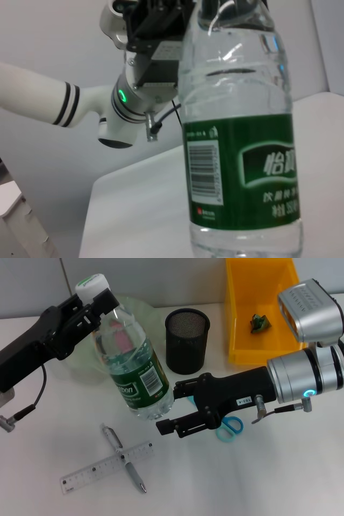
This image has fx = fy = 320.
Operator: Depth of point (318, 213) from the viewer? (in inches)
Robot: 16.6 inches
Operator: Please tell me the depth of point (140, 147) as seen from the camera. (in inches)
Robot: 30.5 inches
Operator: Point (2, 194) vs point (312, 113): is the first one nearer the camera?
Robot: No
